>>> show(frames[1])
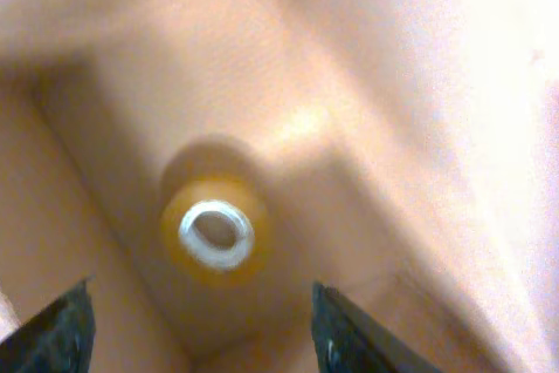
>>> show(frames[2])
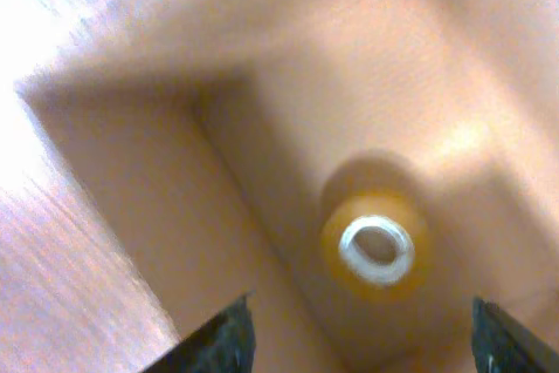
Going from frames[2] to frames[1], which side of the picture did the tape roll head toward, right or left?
Left
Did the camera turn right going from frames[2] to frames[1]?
Yes
